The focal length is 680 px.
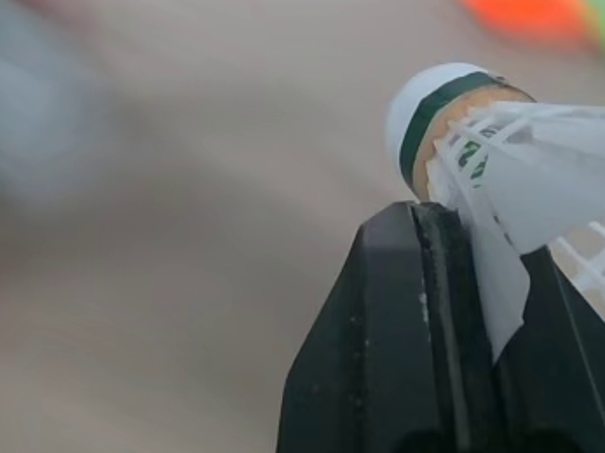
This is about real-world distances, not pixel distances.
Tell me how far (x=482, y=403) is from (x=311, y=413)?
0.59 inches

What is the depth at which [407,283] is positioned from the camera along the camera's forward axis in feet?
0.22

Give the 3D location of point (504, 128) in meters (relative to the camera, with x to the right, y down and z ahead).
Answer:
(0.028, -0.014, 0.091)

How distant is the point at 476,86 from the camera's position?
102 millimetres

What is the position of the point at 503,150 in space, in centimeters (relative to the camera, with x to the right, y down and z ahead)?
(2.5, -1.0, 8.4)

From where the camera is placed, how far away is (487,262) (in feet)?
0.23

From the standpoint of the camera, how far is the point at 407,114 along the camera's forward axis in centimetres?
10.5

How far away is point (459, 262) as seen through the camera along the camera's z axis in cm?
7.1

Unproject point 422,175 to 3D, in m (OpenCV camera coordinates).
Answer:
(0.018, -0.008, 0.100)

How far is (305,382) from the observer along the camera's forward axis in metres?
0.07

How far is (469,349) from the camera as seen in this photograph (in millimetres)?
63

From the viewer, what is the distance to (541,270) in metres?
0.07

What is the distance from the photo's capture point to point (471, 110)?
3.83 inches
